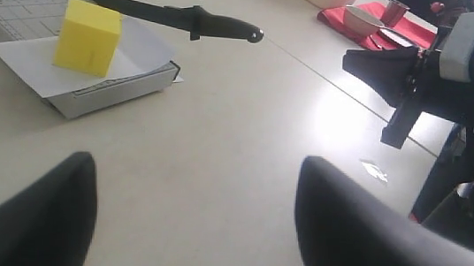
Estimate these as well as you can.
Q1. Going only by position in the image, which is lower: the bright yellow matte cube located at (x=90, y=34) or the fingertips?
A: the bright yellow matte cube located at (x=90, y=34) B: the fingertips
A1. B: the fingertips

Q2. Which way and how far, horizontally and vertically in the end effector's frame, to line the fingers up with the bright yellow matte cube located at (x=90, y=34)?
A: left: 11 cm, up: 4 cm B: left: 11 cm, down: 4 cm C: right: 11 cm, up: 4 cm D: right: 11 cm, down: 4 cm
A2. B: left: 11 cm, down: 4 cm

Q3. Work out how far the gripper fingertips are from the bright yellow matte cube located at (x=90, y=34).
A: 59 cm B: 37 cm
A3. B: 37 cm

